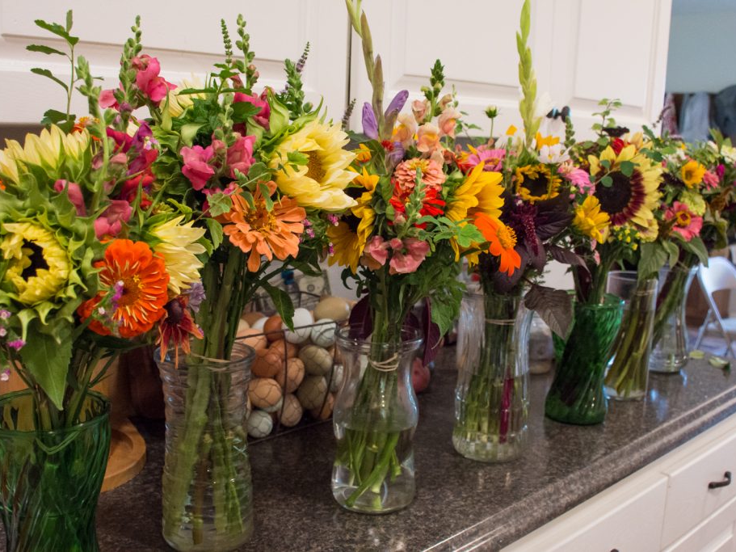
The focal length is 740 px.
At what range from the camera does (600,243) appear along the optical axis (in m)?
1.16

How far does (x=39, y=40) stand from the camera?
805 millimetres

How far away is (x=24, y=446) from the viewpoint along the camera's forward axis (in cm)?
59

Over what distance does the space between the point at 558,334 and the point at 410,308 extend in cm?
29

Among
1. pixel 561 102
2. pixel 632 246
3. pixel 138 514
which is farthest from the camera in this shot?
pixel 561 102

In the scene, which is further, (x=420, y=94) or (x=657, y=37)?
(x=657, y=37)

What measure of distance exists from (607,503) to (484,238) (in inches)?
21.3

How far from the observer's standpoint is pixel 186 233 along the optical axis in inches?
21.4

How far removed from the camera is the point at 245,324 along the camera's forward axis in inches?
45.2

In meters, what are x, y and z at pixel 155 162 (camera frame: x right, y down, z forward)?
(-0.18, -0.10, 0.62)

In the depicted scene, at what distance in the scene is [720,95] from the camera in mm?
5888

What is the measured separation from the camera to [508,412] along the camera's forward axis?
1.06 meters

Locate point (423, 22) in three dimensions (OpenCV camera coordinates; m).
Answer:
(0.09, -0.40, 1.18)

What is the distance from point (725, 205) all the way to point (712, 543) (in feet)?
2.16

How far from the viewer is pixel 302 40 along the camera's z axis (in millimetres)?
1030

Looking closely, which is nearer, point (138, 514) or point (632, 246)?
point (138, 514)

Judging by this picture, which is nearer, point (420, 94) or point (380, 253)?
point (380, 253)

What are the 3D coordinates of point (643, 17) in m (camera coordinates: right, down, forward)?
(0.61, -0.57, 1.63)

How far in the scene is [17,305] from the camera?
497 mm

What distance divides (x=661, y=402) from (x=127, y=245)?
1131 mm

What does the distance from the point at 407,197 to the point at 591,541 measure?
2.00 ft

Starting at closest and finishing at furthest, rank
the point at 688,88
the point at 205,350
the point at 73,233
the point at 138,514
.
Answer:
the point at 73,233 → the point at 205,350 → the point at 138,514 → the point at 688,88

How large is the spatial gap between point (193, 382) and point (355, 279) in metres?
0.23
